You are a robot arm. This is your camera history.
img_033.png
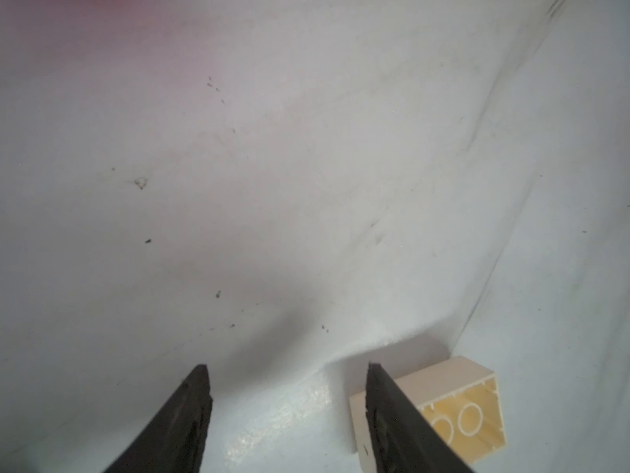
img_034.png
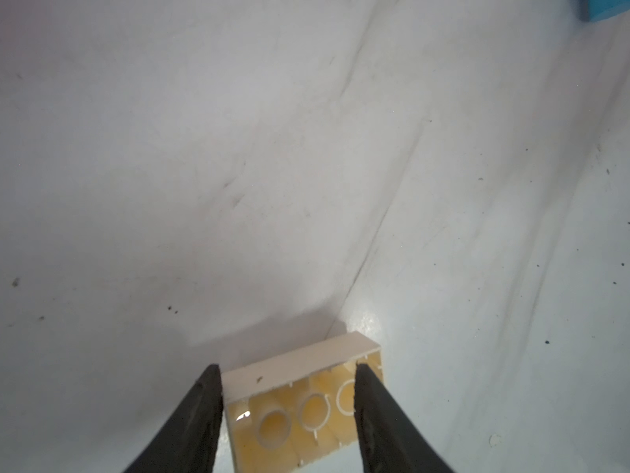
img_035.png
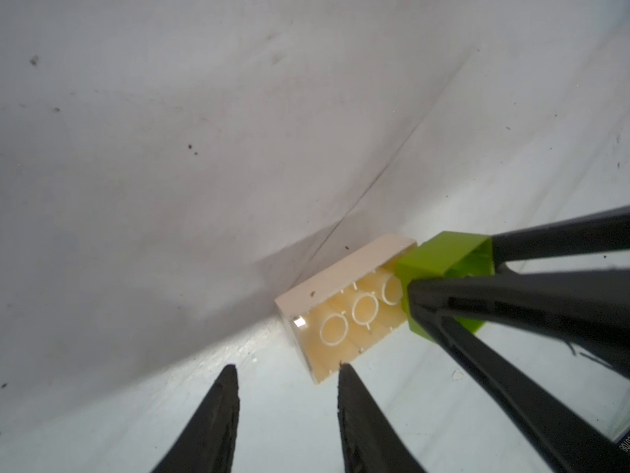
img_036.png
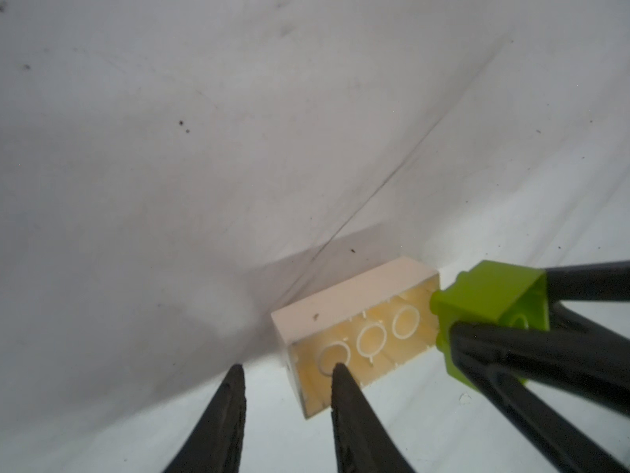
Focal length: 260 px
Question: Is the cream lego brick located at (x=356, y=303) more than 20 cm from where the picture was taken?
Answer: No

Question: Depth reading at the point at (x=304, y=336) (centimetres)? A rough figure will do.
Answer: 9

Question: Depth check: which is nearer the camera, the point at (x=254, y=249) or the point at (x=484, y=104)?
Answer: point at (x=254, y=249)

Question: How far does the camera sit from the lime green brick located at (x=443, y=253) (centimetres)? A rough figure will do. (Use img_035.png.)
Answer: 11

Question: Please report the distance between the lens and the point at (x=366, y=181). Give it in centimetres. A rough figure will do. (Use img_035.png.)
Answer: 13

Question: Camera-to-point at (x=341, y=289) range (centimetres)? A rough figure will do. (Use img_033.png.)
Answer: 13

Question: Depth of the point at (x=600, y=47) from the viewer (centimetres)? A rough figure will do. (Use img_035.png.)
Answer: 19

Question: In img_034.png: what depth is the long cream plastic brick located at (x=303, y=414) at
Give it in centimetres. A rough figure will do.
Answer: 10

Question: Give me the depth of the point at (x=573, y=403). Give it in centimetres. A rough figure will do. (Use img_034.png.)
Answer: 20

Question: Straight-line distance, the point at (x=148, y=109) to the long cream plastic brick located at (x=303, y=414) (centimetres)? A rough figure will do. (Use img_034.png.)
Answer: 12

